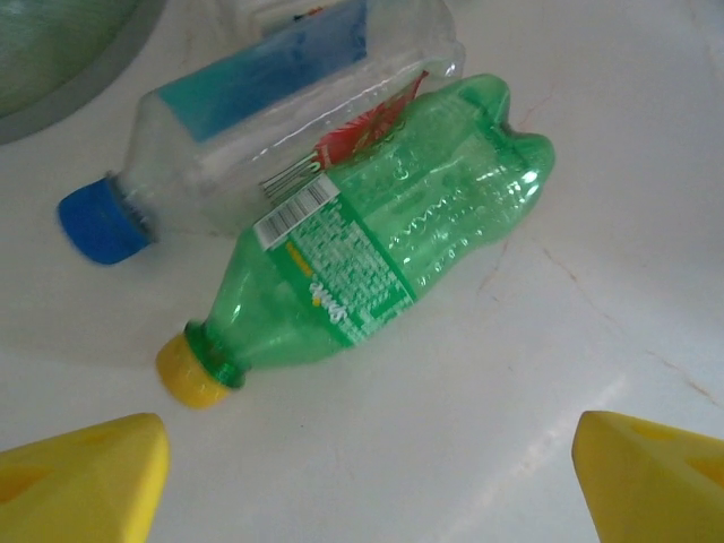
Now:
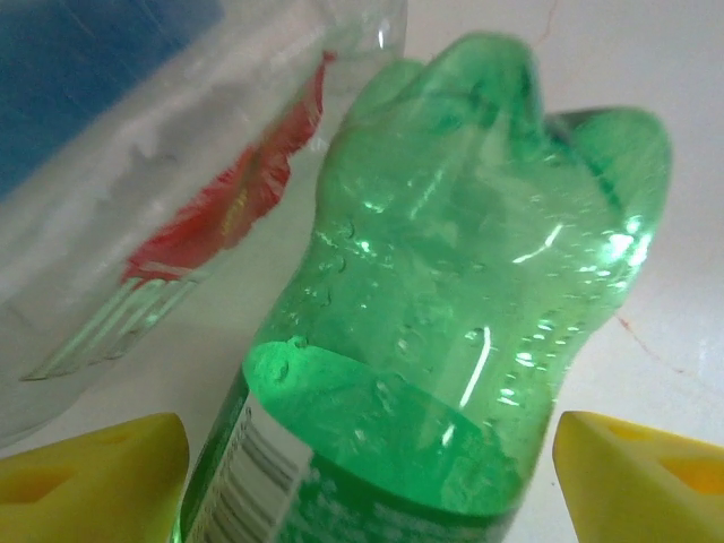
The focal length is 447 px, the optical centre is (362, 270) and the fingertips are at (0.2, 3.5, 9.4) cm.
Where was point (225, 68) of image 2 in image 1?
[384, 65]
